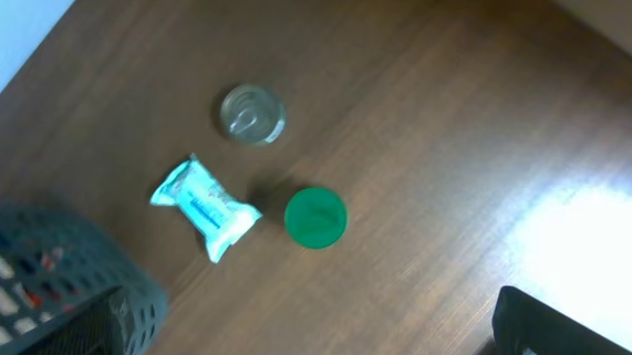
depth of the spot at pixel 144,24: 0.504 m
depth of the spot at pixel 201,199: 0.443 m
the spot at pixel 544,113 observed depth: 0.434 m
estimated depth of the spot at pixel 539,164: 0.432 m
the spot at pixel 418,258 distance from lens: 0.444 m
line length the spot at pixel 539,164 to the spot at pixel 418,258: 0.185 m
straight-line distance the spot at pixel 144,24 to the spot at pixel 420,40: 0.382 m
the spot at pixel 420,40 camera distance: 0.456 m
